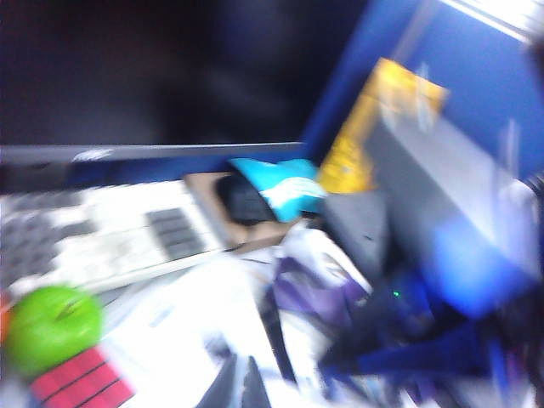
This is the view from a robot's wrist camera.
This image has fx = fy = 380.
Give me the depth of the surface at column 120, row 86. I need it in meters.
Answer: Somewhere near 0.321 m.
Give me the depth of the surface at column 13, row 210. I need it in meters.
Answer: Somewhere near 0.412 m.
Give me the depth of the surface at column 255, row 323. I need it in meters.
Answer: Somewhere near 0.492 m.
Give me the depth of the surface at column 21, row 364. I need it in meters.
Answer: Somewhere near 0.314 m.
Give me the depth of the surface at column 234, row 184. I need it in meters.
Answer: Somewhere near 0.631 m.
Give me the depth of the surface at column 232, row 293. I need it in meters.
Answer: Somewhere near 0.513 m.
